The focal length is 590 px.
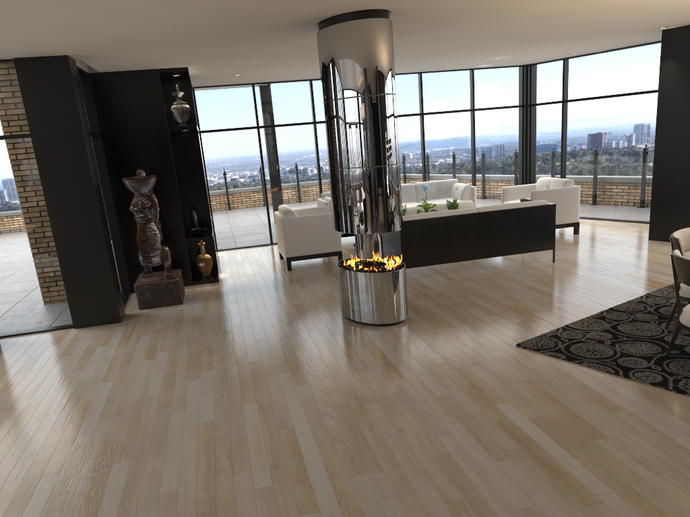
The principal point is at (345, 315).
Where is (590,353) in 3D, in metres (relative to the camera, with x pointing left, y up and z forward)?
(-1.88, -0.29, 4.56)

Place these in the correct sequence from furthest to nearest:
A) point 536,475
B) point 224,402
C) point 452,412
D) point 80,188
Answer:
point 80,188 → point 224,402 → point 452,412 → point 536,475

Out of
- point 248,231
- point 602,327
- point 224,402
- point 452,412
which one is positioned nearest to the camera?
point 452,412

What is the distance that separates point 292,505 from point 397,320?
2899mm

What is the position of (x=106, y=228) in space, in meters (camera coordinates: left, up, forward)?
(2.60, 0.95, 6.50)

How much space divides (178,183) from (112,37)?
2.89 metres

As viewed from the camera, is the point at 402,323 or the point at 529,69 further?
the point at 529,69

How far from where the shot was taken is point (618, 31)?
744 cm

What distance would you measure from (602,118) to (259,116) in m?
5.77

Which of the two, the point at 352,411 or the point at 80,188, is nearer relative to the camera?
the point at 352,411

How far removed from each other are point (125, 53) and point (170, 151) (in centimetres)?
167

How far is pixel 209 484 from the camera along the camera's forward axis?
10.7 ft

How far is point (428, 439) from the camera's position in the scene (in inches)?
139

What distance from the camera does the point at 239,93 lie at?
9.99 m

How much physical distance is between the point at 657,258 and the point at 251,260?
5776mm

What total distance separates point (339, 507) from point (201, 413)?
1.55m

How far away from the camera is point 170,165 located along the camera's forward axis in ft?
24.9

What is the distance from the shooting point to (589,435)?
3432mm

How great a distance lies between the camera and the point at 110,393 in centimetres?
463

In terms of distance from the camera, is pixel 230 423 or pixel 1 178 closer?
pixel 230 423

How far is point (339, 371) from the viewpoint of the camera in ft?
15.3

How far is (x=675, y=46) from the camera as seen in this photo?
7570 mm

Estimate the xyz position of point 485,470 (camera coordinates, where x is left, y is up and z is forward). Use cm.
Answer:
(-75, -83, 317)
